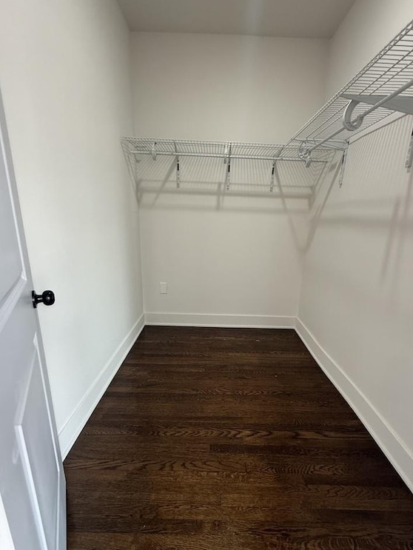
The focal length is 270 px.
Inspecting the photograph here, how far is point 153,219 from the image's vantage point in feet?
8.63

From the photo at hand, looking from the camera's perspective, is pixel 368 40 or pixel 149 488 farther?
pixel 368 40

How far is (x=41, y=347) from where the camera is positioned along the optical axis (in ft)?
3.33

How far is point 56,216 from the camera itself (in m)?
1.30

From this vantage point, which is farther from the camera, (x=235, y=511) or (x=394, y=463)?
(x=394, y=463)

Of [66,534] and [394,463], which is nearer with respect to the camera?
[66,534]

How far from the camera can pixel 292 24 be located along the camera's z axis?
6.88 ft

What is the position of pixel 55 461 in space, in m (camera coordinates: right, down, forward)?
(-0.58, 0.73, 1.05)

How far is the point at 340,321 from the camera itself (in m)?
1.96

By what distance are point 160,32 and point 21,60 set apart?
1694 millimetres

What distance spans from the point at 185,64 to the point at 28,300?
2356 mm

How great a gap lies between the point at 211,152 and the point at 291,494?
2.52m

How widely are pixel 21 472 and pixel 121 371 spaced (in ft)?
5.01

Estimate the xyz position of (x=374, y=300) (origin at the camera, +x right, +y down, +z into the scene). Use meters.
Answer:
(1.00, 0.15, 1.58)

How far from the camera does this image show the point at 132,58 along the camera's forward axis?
2.33m

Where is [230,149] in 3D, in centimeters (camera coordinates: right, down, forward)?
(21, -106, 234)

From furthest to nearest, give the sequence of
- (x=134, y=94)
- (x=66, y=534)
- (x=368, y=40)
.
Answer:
(x=134, y=94) → (x=368, y=40) → (x=66, y=534)

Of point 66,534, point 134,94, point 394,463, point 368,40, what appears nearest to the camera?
point 66,534

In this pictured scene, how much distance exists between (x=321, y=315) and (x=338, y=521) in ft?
4.71

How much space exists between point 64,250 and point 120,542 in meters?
1.26

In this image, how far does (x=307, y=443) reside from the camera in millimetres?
1455

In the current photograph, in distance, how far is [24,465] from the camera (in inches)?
25.0

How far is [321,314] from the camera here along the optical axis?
2.28 m
